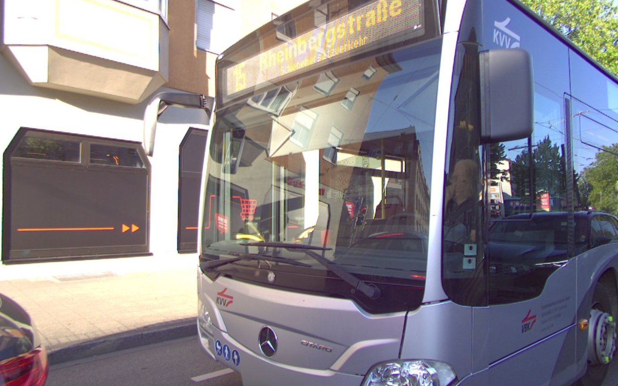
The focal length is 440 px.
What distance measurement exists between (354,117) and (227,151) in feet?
5.36

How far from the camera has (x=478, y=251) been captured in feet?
10.4

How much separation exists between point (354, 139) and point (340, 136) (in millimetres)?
109

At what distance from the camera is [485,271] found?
710cm

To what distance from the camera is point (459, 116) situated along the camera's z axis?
2.34 m

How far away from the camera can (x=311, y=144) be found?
3290 millimetres

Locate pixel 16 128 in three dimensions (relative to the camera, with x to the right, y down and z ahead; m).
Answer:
(-5.38, -1.16, 7.75)

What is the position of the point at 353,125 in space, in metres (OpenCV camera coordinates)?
(0.29, -0.43, 3.02)

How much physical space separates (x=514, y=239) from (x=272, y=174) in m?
2.41

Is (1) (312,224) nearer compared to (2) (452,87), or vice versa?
(2) (452,87)

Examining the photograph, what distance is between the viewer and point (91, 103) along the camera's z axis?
8.80 meters

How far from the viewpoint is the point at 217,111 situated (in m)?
4.00

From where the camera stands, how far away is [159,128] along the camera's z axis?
3836 millimetres

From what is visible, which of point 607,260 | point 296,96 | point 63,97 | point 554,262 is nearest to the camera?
point 296,96

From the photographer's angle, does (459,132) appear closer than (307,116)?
Yes

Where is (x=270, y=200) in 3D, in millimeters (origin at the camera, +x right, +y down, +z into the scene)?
(-411, 76, 4708)

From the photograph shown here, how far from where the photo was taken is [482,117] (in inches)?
95.4

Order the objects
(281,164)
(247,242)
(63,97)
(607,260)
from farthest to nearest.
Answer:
(63,97)
(281,164)
(607,260)
(247,242)

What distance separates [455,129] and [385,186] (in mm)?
2219

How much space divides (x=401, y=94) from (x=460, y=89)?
13.5 inches

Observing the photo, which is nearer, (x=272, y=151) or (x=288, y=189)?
(x=272, y=151)

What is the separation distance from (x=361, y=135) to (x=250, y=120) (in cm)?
129

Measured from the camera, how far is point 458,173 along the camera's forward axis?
2.36 metres
